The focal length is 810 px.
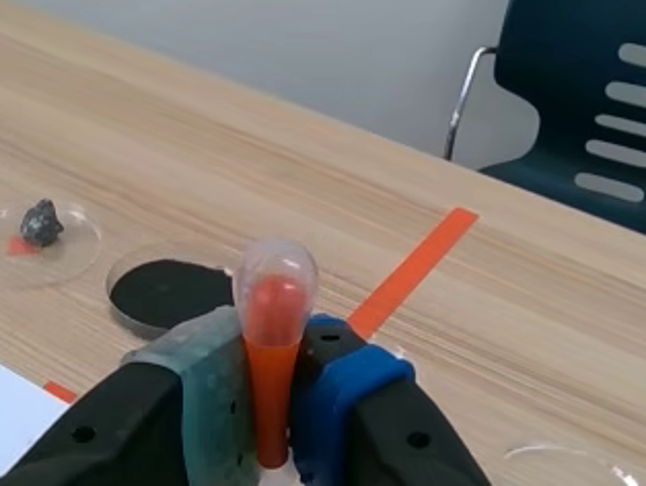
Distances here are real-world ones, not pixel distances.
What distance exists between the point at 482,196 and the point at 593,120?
652 mm

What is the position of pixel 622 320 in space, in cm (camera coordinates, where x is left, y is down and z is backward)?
(-20.2, 5.2, -53.4)

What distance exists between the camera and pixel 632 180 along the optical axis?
125.9 centimetres

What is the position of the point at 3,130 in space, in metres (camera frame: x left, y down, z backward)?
(0.252, -0.087, -0.654)

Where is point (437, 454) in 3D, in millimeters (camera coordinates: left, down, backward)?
(-12, 22, -82)

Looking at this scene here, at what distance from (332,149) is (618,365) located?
0.302 m

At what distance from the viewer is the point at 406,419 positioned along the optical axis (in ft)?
0.291

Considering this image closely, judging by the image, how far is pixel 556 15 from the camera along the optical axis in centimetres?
113.9

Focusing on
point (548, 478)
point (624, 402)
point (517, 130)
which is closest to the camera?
point (548, 478)

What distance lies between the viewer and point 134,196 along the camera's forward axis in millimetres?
595

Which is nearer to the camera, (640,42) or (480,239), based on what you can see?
(480,239)

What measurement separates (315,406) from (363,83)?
123.0 centimetres

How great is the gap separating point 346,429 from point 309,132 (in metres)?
0.621

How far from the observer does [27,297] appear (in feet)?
1.617

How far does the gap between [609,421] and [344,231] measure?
229mm

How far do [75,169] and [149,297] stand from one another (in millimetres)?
167

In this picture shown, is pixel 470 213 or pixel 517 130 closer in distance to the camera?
pixel 470 213

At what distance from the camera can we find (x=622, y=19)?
1.125 meters

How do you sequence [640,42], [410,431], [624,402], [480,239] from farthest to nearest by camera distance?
1. [640,42]
2. [480,239]
3. [624,402]
4. [410,431]

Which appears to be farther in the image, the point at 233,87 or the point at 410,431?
the point at 233,87

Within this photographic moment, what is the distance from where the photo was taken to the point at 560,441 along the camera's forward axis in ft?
1.432

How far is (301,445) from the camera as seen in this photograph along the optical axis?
0.106 meters

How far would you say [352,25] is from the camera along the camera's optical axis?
124.3 centimetres
